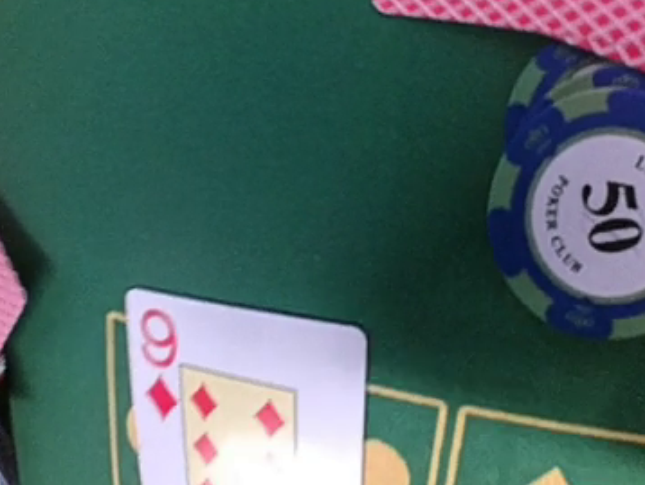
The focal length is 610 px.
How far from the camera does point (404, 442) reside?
0.121 metres

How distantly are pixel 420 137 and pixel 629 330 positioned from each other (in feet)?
0.168

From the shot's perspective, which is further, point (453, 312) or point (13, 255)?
point (13, 255)

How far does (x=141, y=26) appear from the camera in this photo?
136mm

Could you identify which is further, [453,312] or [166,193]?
[166,193]

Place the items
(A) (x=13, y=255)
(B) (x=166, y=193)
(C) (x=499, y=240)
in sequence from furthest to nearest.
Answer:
(A) (x=13, y=255)
(B) (x=166, y=193)
(C) (x=499, y=240)

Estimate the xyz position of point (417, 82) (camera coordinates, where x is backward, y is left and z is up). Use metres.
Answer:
(-0.110, -0.017, 0.030)

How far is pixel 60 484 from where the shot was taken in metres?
0.172

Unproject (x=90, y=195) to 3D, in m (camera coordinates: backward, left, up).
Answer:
(-0.149, 0.059, 0.011)

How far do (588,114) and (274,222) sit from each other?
0.218 ft

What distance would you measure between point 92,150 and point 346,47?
0.236 ft

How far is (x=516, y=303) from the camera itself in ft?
0.353

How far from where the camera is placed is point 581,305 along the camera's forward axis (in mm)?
91

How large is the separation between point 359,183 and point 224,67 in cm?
4.0

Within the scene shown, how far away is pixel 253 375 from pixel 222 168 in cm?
4.6

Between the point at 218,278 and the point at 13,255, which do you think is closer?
the point at 218,278

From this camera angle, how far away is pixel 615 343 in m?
0.101

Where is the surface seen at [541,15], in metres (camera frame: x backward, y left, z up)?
(-0.094, -0.037, 0.038)

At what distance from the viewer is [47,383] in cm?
16.6

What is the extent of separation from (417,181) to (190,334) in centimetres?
6.5

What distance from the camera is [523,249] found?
93 millimetres

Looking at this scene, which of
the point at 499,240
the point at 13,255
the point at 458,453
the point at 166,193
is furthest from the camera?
the point at 13,255

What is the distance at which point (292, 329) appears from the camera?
0.420ft
